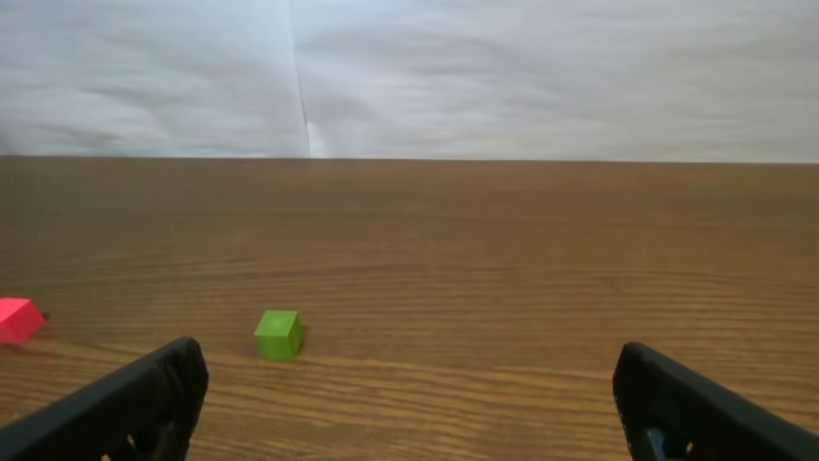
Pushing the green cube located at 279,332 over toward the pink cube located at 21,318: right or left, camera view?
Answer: left
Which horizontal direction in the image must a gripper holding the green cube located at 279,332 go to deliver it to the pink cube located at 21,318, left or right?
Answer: left
